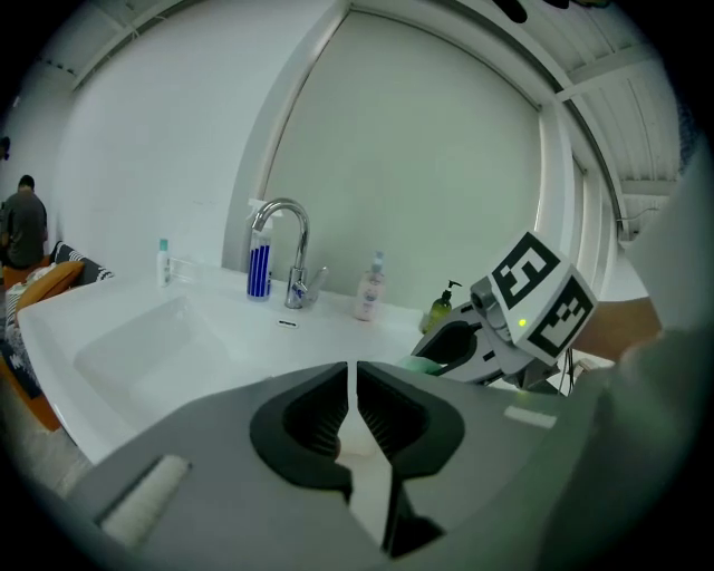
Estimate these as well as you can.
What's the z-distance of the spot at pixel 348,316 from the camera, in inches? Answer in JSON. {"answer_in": 18.4}
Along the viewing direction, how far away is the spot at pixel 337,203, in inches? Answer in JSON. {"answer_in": 24.1}
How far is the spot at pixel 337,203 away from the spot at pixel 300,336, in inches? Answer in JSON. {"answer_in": 19.5}
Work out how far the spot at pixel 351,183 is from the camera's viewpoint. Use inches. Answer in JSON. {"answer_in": 23.6}
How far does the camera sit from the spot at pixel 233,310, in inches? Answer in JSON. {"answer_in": 14.4}
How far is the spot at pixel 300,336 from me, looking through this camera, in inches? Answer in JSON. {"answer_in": 15.6}
